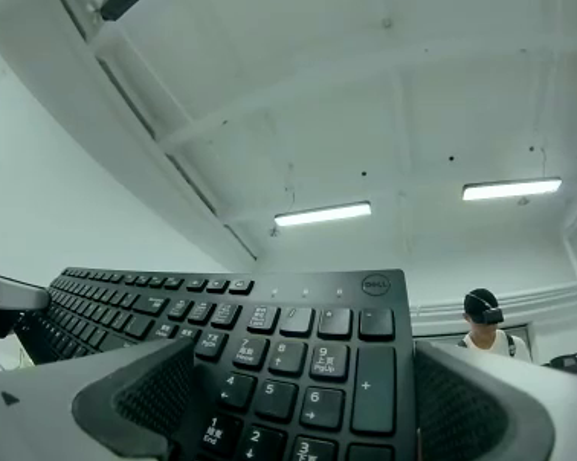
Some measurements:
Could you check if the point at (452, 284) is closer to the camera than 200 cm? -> nope
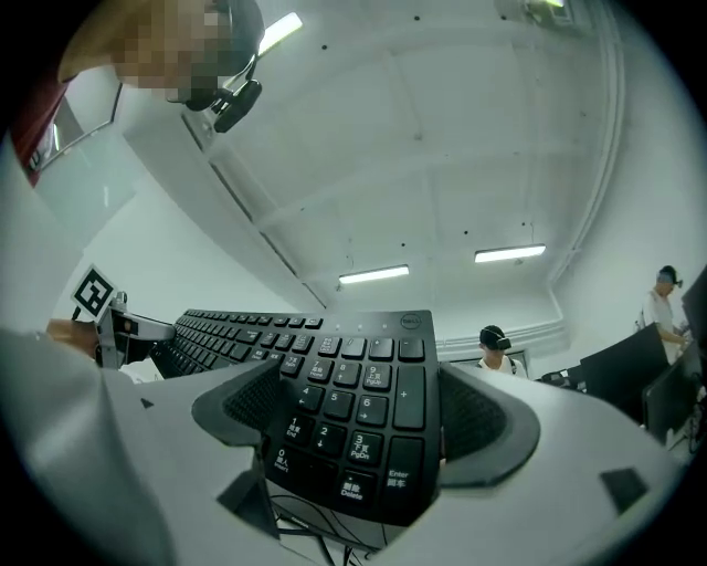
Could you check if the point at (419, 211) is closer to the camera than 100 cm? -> nope
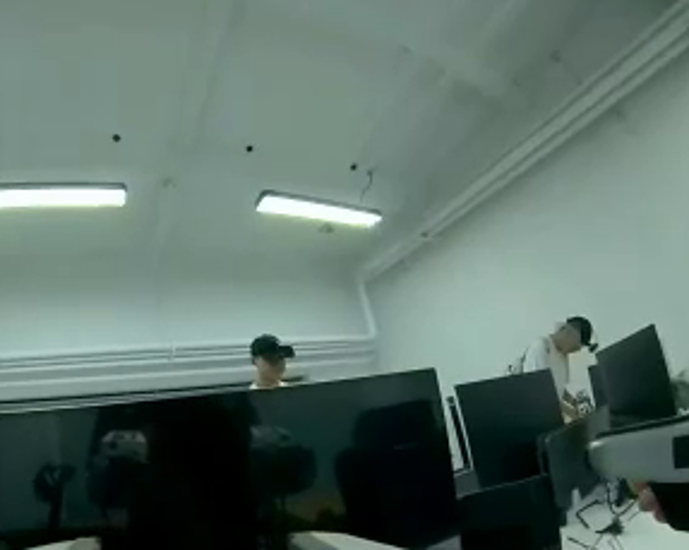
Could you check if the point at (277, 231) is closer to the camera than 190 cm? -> nope
